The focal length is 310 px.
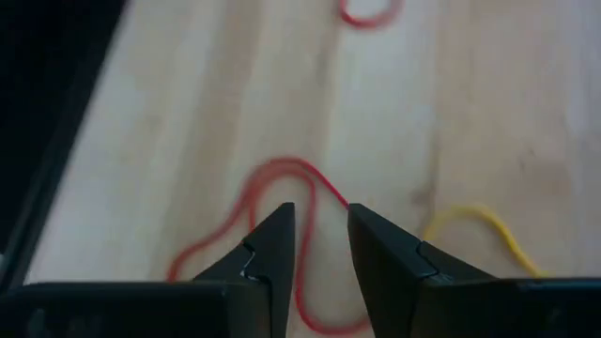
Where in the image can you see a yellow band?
(500,230)

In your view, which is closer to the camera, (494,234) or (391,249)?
(391,249)

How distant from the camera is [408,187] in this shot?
12.0 cm

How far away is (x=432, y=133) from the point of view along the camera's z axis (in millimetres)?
124

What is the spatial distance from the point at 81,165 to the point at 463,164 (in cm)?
18.8

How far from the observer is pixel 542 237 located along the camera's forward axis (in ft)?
0.344

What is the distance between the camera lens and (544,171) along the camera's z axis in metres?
0.110

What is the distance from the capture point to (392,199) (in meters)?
0.120

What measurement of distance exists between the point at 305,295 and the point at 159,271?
67 millimetres

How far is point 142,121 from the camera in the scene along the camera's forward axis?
6.43 inches

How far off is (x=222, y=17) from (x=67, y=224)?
13.7 cm

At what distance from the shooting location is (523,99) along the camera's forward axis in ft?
0.391

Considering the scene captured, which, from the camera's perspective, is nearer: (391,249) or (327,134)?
(391,249)

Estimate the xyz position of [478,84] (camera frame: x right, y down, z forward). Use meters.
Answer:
(0.074, -0.034, 0.125)

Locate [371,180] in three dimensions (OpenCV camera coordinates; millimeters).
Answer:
(29, 6, 125)

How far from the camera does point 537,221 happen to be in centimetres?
10.6

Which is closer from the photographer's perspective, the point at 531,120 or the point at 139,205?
the point at 531,120

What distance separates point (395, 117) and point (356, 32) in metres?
0.049
